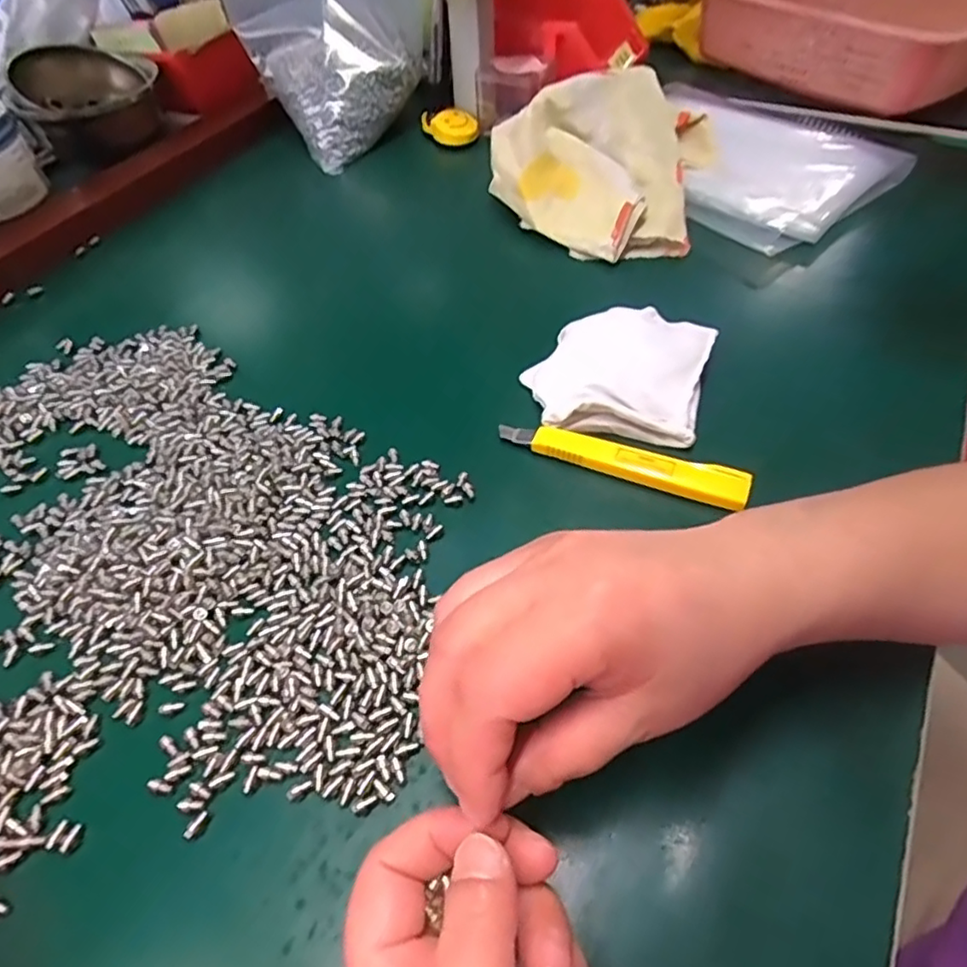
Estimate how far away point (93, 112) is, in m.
0.541
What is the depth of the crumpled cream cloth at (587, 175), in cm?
48.8
